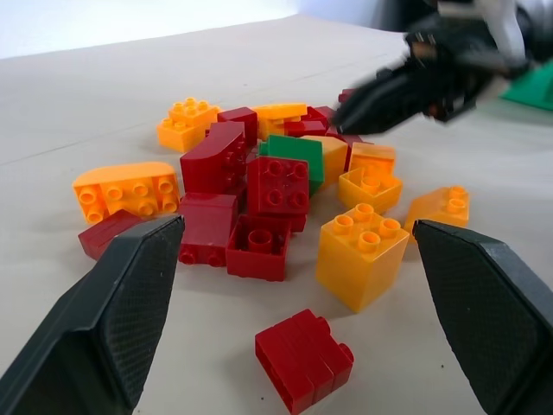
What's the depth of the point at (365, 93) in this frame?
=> 208 millimeters
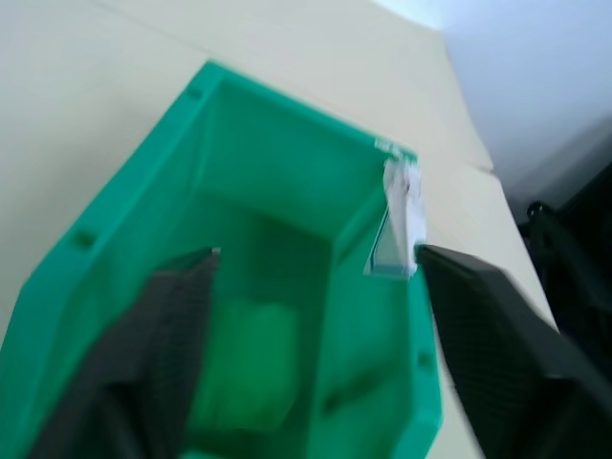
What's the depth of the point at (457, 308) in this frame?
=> 78 millimeters
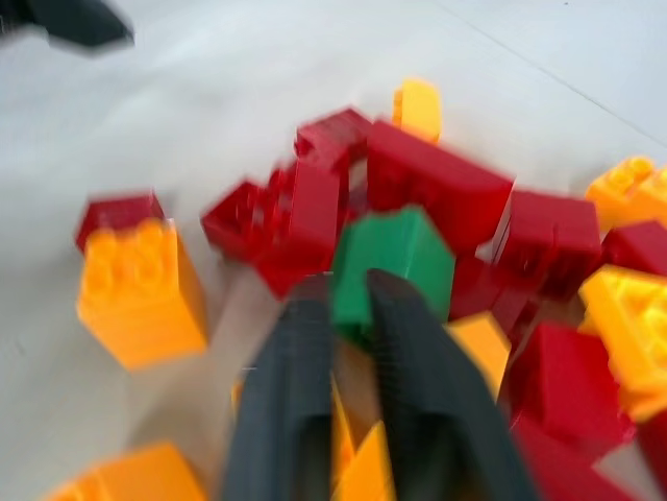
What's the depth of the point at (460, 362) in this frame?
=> 66 millimeters
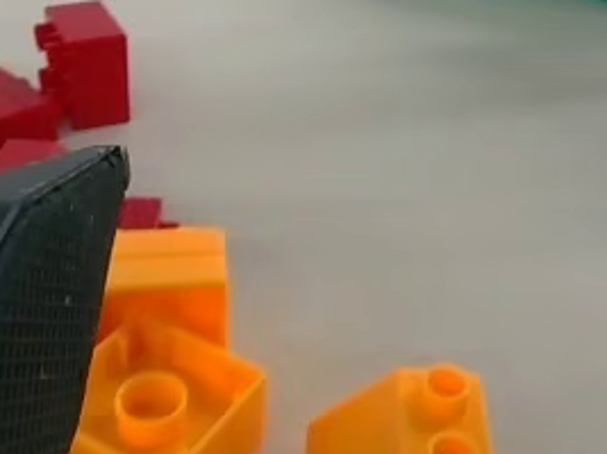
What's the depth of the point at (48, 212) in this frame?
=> 80 millimeters
